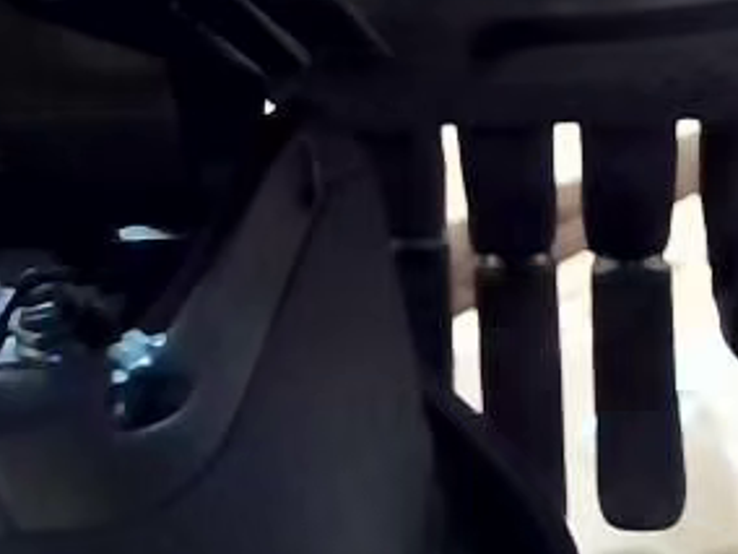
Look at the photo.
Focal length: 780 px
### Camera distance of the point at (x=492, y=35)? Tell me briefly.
Roughly 5.9 cm from the viewpoint.

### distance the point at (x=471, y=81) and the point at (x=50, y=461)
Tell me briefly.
Estimated: 4.1 cm.

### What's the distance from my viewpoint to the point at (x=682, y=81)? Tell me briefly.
6.6 cm from the camera.

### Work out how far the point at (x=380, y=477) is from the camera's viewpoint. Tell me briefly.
Roughly 6.9 cm from the viewpoint.

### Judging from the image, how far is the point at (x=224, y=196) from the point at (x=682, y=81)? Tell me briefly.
Best guess: 4.0 cm.

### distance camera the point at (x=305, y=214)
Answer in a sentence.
The camera is 6.3 cm from the point at (x=305, y=214).

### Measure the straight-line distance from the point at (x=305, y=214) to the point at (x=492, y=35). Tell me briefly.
Just about 2.0 cm.

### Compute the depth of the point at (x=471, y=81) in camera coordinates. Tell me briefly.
Around 6.6 cm.

